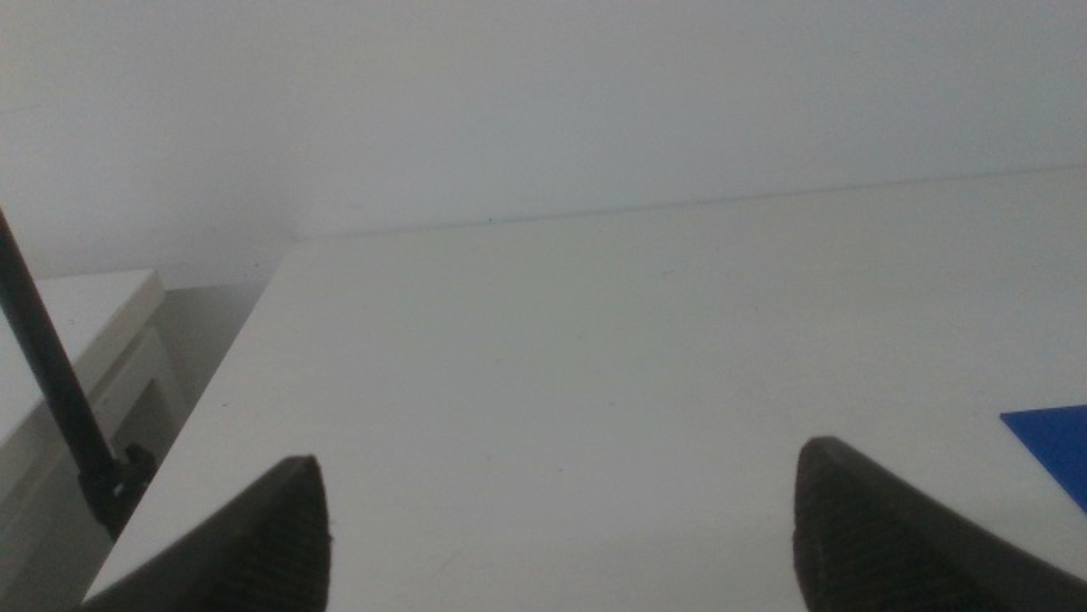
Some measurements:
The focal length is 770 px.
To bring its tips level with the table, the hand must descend 0.164 m.
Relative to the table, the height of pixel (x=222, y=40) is 0.169 m.
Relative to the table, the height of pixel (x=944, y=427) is 0.000 m.
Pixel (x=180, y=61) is 0.158 m above the table.
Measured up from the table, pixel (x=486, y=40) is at 0.149 m.
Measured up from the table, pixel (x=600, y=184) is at 0.027 m.
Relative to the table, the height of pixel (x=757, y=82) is 0.096 m.
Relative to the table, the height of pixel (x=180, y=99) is 0.130 m.
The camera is 0.246 m above the table.
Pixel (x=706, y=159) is 0.039 m above the table.
